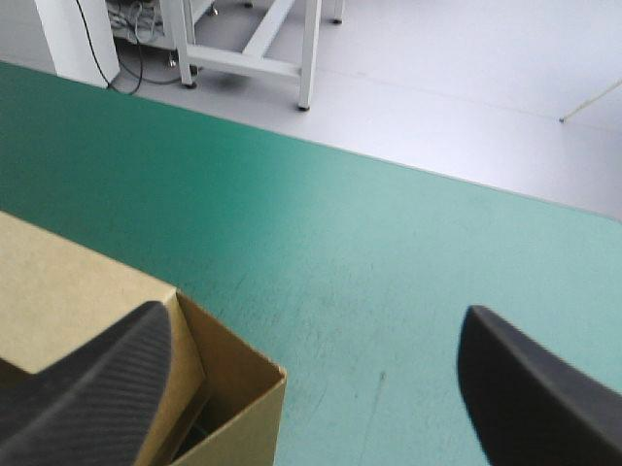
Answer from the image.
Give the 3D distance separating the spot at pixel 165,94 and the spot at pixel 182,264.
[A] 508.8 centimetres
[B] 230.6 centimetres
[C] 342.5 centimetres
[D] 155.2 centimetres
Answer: D
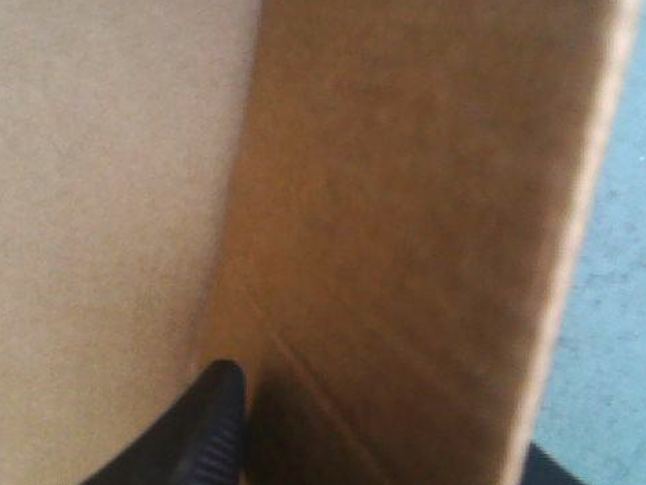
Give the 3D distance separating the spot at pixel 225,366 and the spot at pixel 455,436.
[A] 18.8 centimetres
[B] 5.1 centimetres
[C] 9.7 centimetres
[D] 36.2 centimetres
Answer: B
